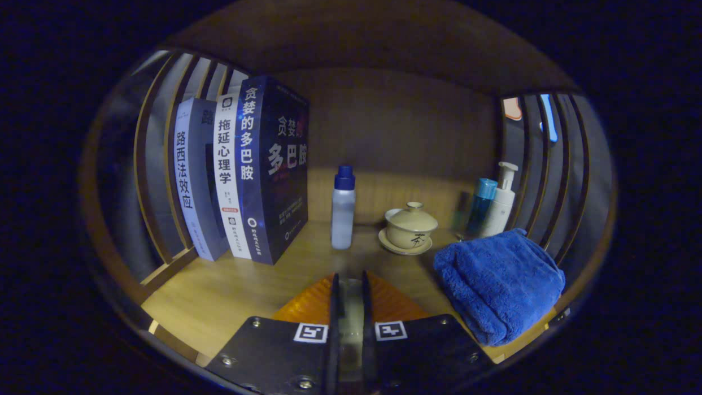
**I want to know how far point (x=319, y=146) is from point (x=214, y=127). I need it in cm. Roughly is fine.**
~19 centimeters

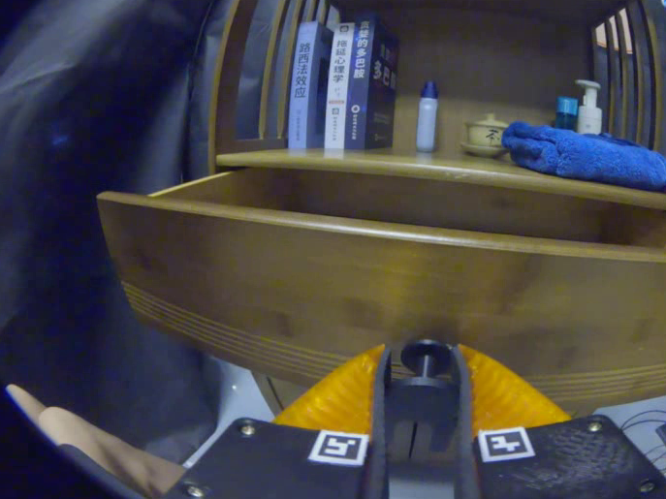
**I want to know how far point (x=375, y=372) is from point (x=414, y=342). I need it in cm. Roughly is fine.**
~4 centimeters

